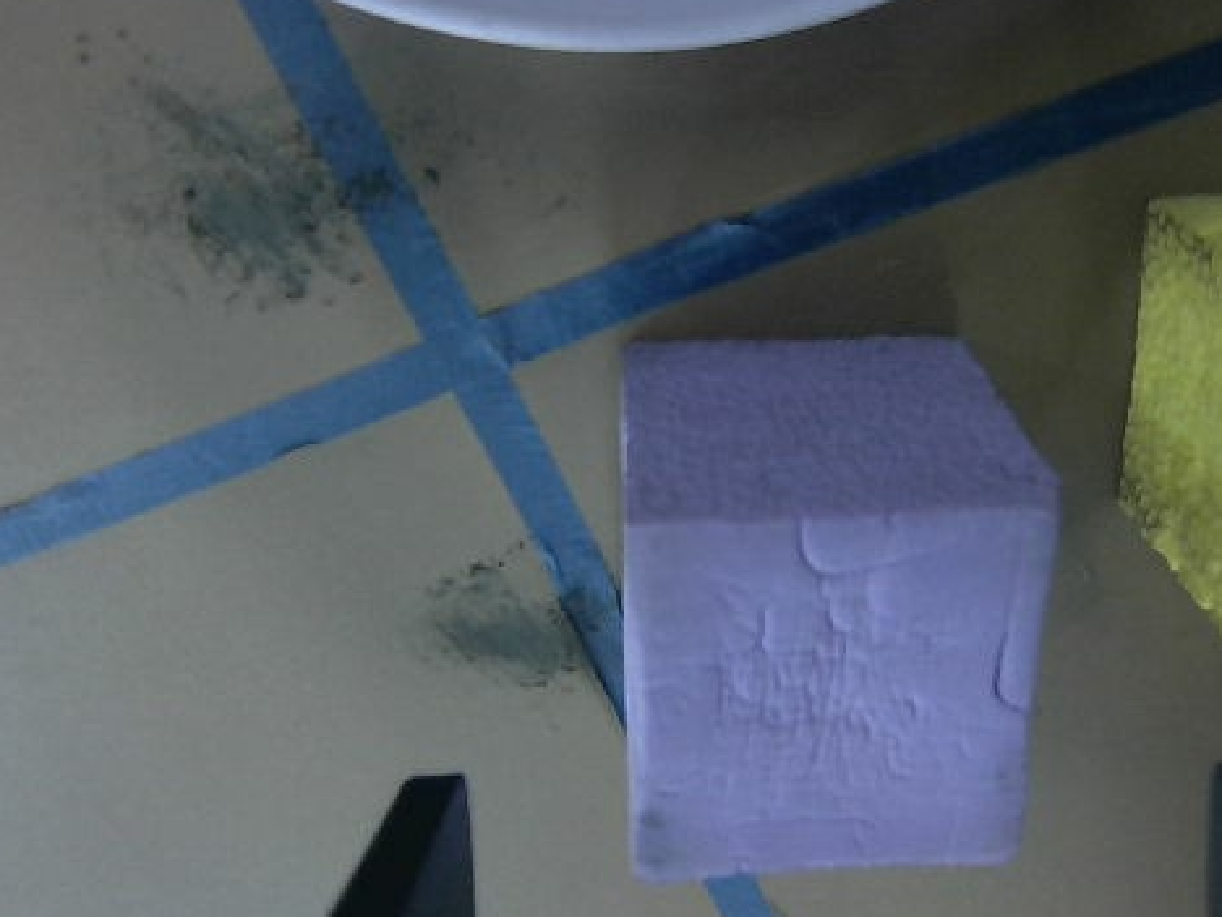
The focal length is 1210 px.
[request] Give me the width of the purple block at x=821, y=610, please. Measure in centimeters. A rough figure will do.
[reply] 6
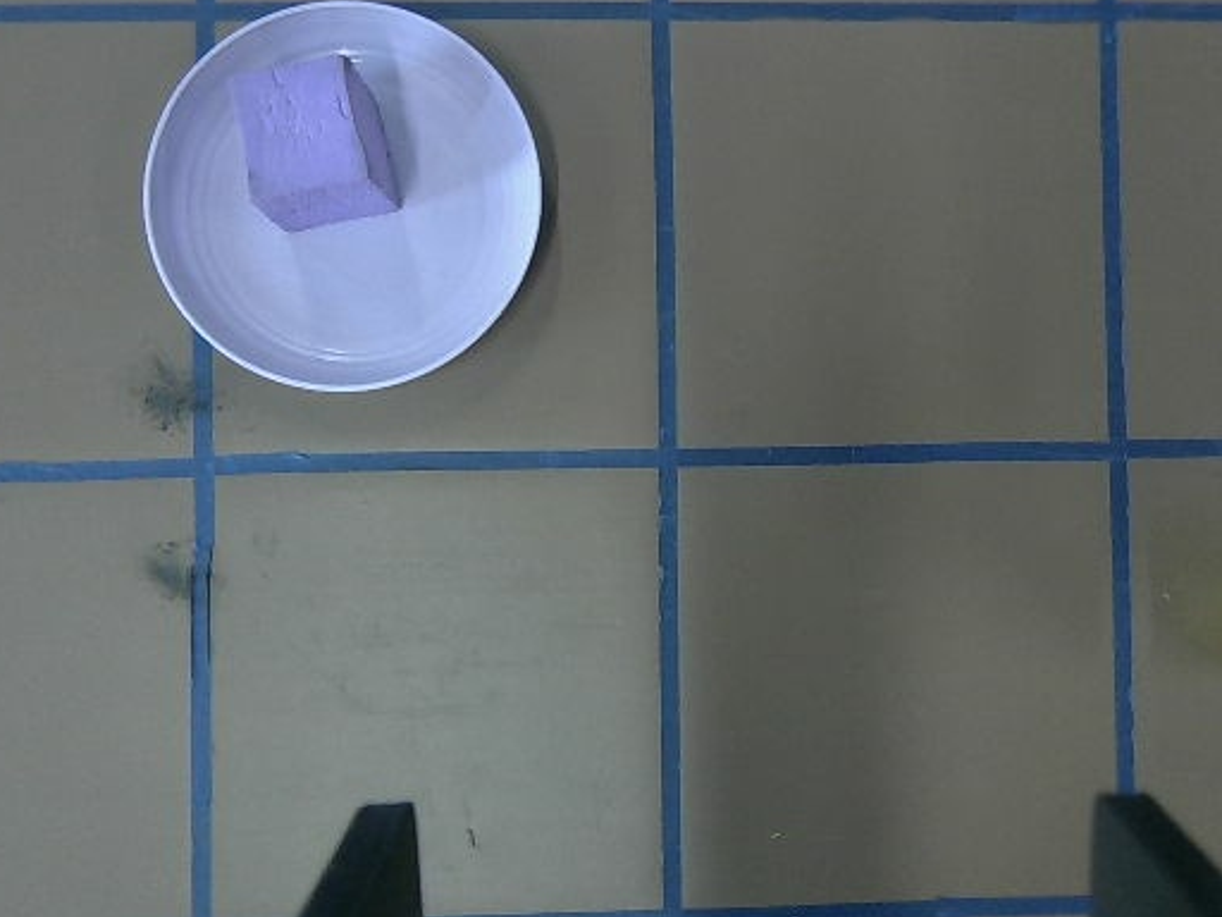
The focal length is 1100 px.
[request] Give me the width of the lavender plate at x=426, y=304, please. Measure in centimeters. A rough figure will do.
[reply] 20
